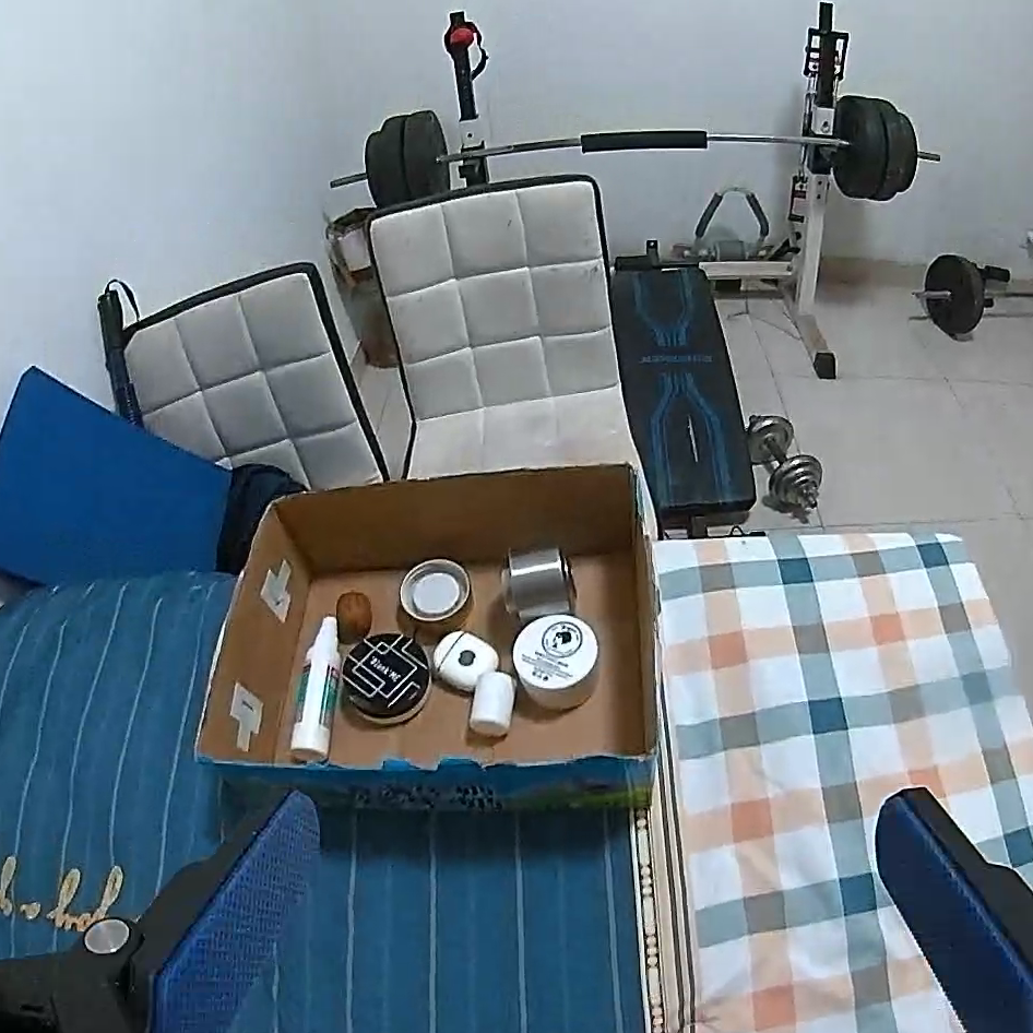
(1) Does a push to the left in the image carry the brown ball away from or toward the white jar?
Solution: away from
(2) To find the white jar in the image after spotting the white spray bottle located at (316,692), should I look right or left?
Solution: right
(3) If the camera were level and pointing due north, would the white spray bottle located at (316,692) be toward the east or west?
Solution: west
